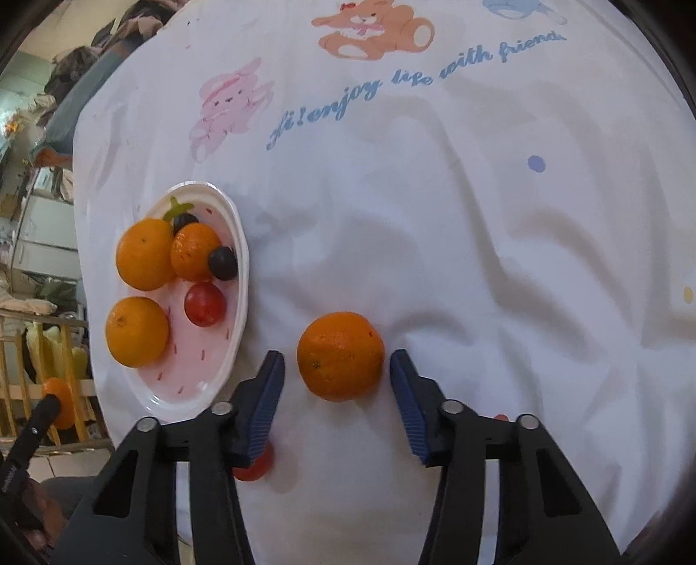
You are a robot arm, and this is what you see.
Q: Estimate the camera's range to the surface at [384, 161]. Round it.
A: around 5 inches
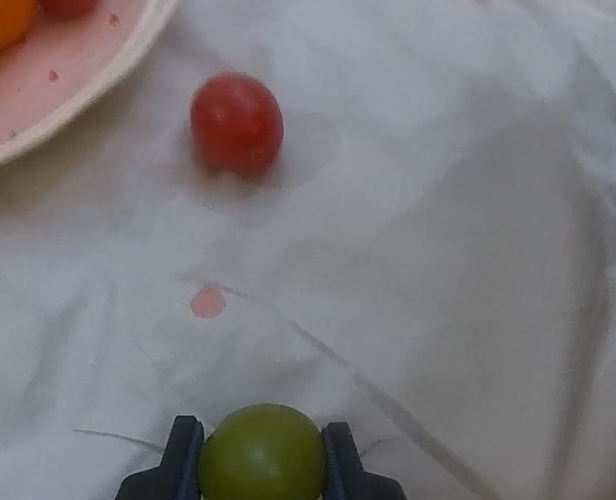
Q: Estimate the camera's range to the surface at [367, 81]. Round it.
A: around 8 inches
